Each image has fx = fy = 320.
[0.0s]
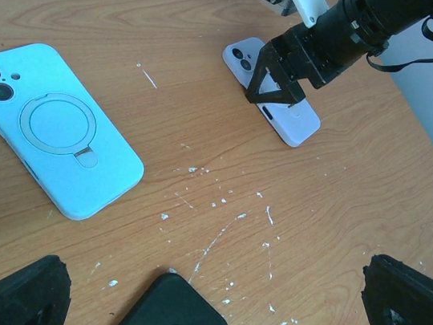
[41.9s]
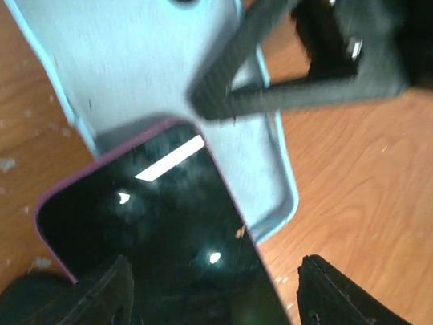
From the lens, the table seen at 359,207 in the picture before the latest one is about 408 mm away.
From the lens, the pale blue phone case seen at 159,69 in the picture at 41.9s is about 122 mm away.
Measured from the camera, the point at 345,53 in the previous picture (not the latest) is 301 mm away.
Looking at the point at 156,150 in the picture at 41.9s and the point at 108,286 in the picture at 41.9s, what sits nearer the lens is the point at 108,286 in the picture at 41.9s.
